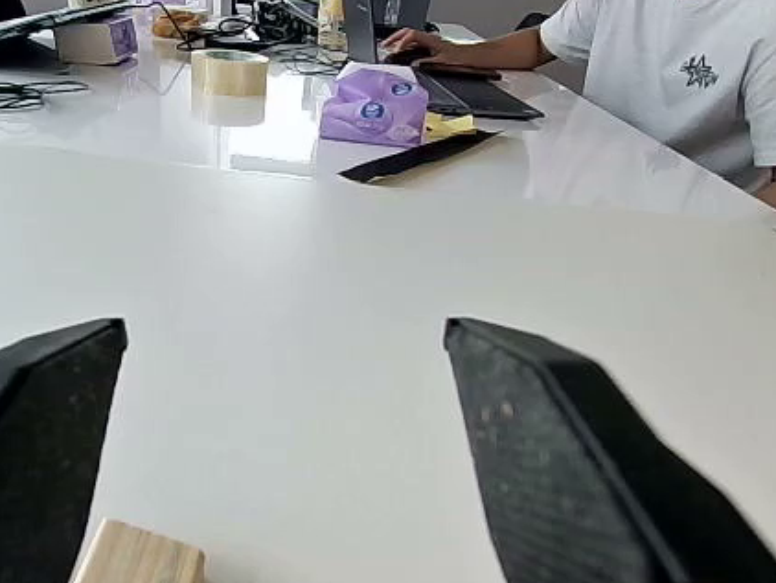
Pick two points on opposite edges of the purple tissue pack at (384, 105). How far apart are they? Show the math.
Real span ≈ 10.4 cm
Edges: (329, 99), (426, 110)
Span in the image = √((426 - 329)² + (110 - 99)²) = 98 px
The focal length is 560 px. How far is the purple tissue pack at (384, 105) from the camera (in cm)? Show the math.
Depth = focal length · real span / span in the image = 560 · 10.4 / 98 = 59.4 cm
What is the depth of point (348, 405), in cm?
24.9
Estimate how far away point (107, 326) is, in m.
0.096
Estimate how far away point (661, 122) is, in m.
0.830
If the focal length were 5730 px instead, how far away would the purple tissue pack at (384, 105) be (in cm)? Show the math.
Depth = focal length · real span / span in the image = 5730 · 10.4 / 98 = 608.1 cm
